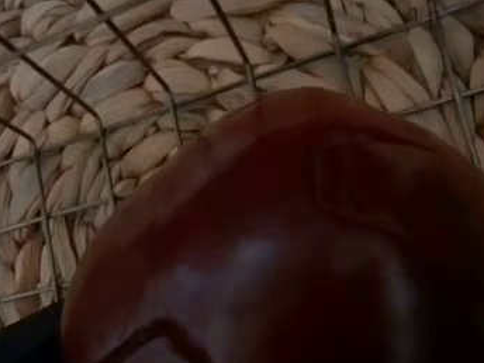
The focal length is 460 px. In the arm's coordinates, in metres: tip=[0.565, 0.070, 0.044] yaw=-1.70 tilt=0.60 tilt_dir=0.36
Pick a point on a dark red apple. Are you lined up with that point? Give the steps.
Dark red apple: at (327, 289)
Spot straight below the gripper: (301, 301)
Error right in the image: about 0.015 m
Error up in the image: about 0.002 m
Image right, in the arm's axes = (cos(yaw), sin(yaw)) = (cos(-1.70), sin(-1.70)) = (-0.129, -0.992)
Image up, in the arm's axes = (-sin(yaw), cos(yaw)) = (0.992, -0.129)
Move = error right * image right + error up * image up = 0.015 * (-0.129, -0.992) + 0.002 * (0.992, -0.129) = (0.000, -0.015) m
New position = tip + move = (0.565, 0.070) + (0.000, -0.015) = (0.565, 0.055) m
Length of the move = sqrt(0.000^2 + (-0.015)^2) = 0.015 m
Lined up (within 0.02 m)? 0.015 < 0.02, so yes
